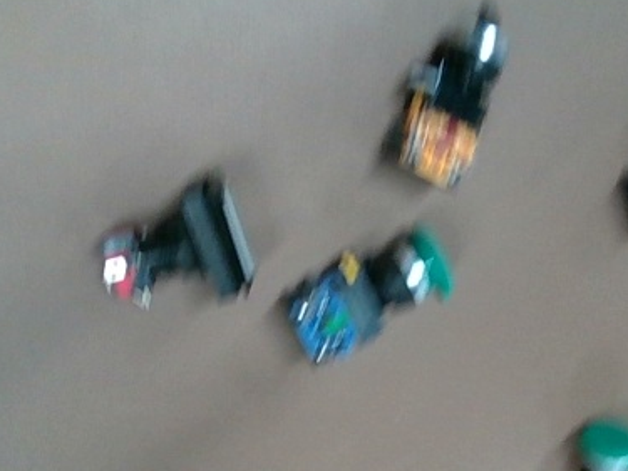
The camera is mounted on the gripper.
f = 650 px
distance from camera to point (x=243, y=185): 12.1 inches
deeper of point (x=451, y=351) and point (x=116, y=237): Point (x=451, y=351)
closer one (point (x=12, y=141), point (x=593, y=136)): Point (x=12, y=141)
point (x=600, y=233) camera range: 14.2 inches
